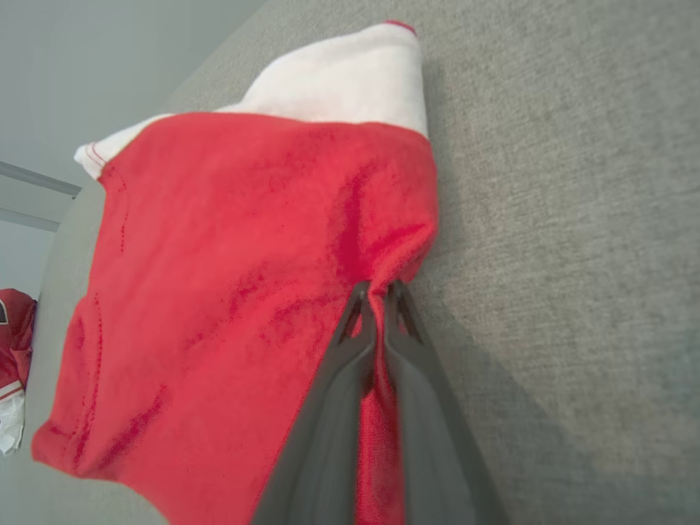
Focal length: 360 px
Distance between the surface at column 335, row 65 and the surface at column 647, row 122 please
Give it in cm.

That's roughly 8.8 cm.

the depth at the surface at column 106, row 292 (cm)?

Roughly 14.5 cm from the viewpoint.

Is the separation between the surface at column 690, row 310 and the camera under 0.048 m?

no

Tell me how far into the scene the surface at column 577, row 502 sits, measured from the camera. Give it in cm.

The surface at column 577, row 502 sits about 7.8 cm away.

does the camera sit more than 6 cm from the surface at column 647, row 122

yes

